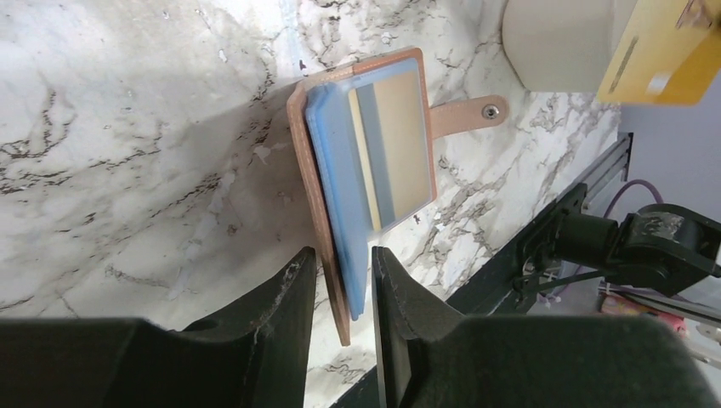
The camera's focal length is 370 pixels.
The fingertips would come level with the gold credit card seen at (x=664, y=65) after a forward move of 0.08 m.
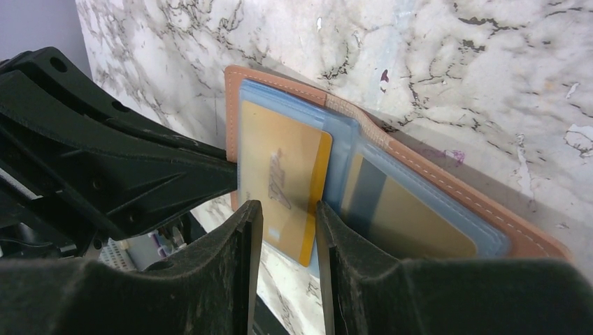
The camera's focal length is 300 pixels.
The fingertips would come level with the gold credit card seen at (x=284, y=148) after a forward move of 0.02 m.
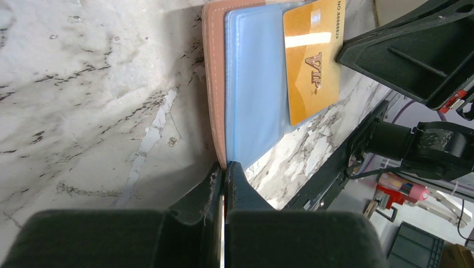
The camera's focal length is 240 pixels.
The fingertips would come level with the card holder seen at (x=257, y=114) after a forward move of 0.02 m.
